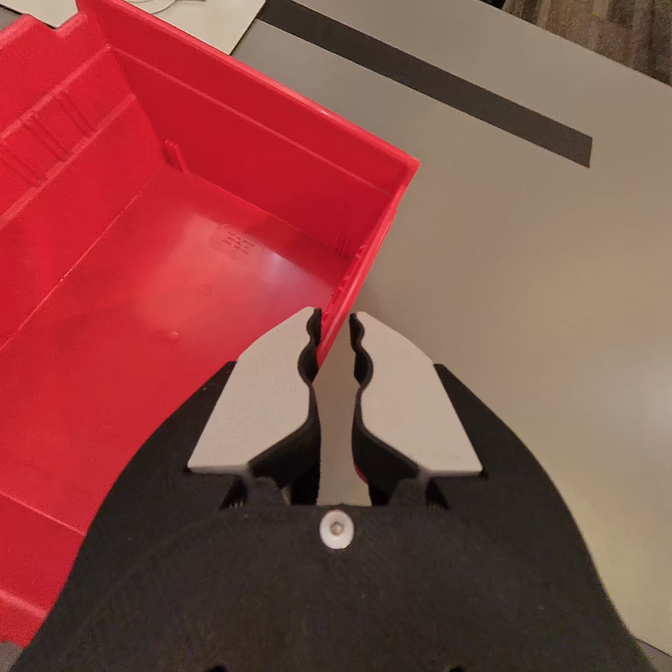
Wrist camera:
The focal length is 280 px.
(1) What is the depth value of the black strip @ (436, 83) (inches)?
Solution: About 12.4 inches from the camera.
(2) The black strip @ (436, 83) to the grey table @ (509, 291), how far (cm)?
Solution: It's about 25.0 centimeters.
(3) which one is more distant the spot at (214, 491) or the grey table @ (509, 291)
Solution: That would be the grey table @ (509, 291).
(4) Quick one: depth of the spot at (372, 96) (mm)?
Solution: Somewhere near 298 millimeters.
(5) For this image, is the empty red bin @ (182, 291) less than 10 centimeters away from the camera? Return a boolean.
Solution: False
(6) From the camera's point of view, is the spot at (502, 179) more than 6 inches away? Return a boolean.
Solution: True
